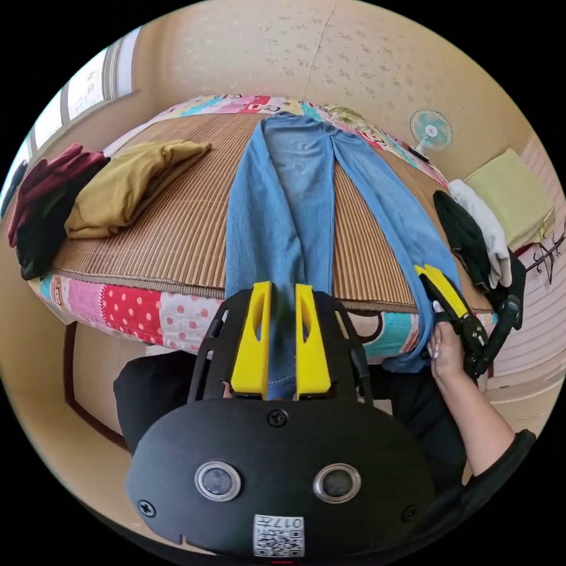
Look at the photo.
Relative to the camera, the point at [391, 358] sits at a depth of 236 millimetres.
Seen from the camera, the point at [384, 333] lies at a depth of 179 millimetres.
The picture puts the point at [236, 365] at a depth of 68 millimetres.
The range from the camera to the point at [270, 258] is 175 millimetres.
